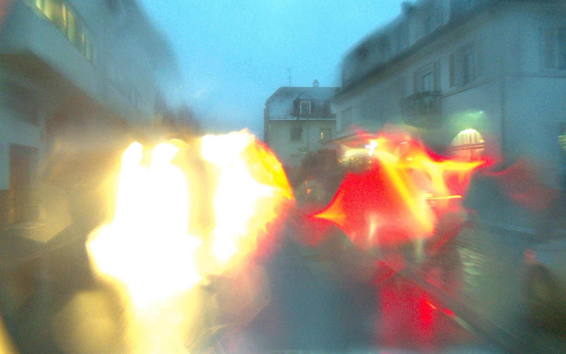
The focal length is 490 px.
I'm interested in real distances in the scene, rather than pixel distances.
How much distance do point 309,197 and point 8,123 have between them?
10537 mm

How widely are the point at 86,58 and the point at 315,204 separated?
9867 mm

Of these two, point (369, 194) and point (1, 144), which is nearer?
point (369, 194)

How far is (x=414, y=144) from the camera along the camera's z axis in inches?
1008

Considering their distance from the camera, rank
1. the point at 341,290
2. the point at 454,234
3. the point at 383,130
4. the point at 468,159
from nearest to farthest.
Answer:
the point at 341,290, the point at 454,234, the point at 468,159, the point at 383,130

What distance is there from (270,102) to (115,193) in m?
27.0

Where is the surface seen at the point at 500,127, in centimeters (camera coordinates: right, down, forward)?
(823, -178, 1855)

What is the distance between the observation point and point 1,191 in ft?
40.6

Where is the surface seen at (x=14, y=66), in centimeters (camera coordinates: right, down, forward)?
(-720, -281, 1322)

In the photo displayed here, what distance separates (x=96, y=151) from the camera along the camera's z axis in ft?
75.8

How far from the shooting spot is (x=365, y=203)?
35.2ft

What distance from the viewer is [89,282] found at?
21.4 metres

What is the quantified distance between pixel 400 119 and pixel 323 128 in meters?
23.7

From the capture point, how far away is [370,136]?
32173mm

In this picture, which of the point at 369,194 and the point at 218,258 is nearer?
the point at 218,258

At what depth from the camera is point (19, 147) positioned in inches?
568

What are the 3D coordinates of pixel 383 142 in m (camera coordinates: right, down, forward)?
(6.14, -2.00, 29.97)

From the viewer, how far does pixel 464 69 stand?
69.5 ft

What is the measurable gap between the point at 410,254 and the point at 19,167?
11523 mm

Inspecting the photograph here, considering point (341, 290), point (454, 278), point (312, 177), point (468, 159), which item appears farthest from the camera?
point (468, 159)

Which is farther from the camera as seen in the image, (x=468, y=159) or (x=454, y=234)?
(x=468, y=159)

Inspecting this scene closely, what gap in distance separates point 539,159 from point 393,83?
11779 mm

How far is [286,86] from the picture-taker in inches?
2133
